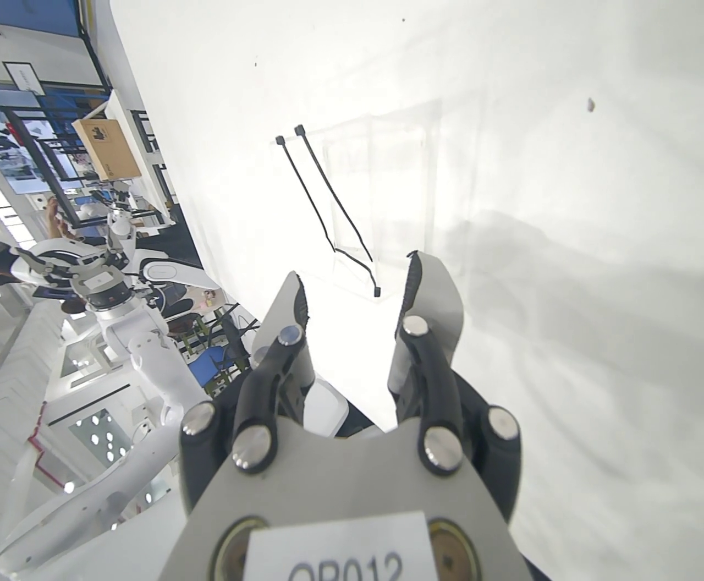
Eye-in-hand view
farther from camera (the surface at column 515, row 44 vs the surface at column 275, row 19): The surface at column 275, row 19.
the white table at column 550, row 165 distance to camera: 0.10 metres.
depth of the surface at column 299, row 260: 0.28 metres.
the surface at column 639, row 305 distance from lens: 0.10 metres.
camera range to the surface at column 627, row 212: 0.09 metres.
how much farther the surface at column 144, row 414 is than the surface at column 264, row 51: 4.34 metres.
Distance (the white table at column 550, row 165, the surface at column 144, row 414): 6.55 metres.
